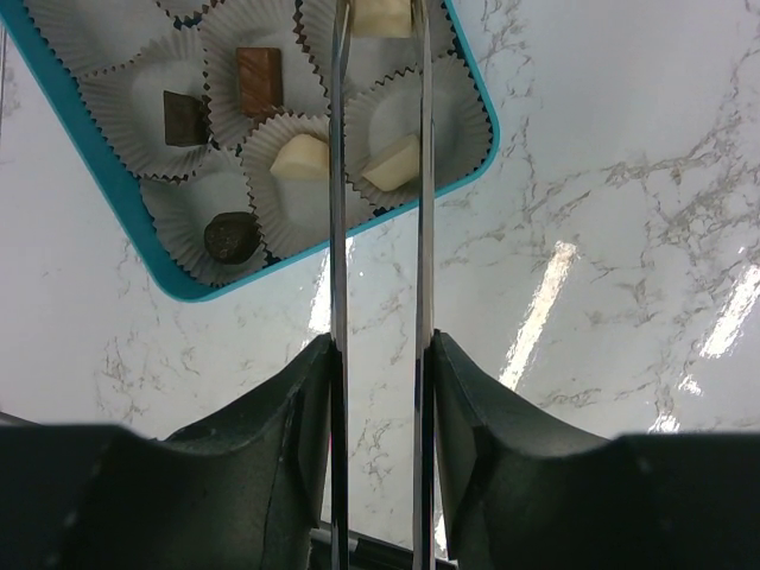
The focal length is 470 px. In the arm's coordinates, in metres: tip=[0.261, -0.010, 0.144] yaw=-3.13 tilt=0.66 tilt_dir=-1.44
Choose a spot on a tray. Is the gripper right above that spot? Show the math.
Tray: at (120, 187)
Where the gripper would land: (405, 268)
Offset right in the image ≈ -0.145 m
Offset up in the image ≈ 0.049 m
Image right, in the arm's axes = (cos(yaw), sin(yaw)) = (cos(-3.13), sin(-3.13)) = (-1.000, -0.012)
Image up, in the arm's axes = (-sin(yaw), cos(yaw)) = (0.012, -1.000)
Move = offset right * image right + offset up * image up = -0.145 * (-1.000, -0.012) + 0.049 * (0.012, -1.000) = (0.146, -0.047) m
New position = tip + move = (0.261, -0.010) + (0.146, -0.047) = (0.407, -0.057) m
Distance to move = sqrt(0.146^2 + (-0.047)^2) = 0.153 m
Lined up (within 0.02 m)? 0.153 >= 0.02, so no
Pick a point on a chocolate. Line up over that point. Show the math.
Chocolate: at (259, 64)
Where the gripper would land: (405, 268)
Offset right in the image ≈ -0.075 m
Offset up in the image ≈ 0.110 m
Image right, in the arm's axes = (cos(yaw), sin(yaw)) = (cos(-3.13), sin(-3.13)) = (-1.000, -0.012)
Image up, in the arm's axes = (-sin(yaw), cos(yaw)) = (0.012, -1.000)
Move = offset right * image right + offset up * image up = -0.075 * (-1.000, -0.012) + 0.110 * (0.012, -1.000) = (0.076, -0.109) m
New position = tip + move = (0.261, -0.010) + (0.076, -0.109) = (0.337, -0.119) m
Distance to move = sqrt(0.076^2 + (-0.109)^2) = 0.133 m
Lined up to begin with (within 0.02 m)? 0.133 >= 0.02, so no
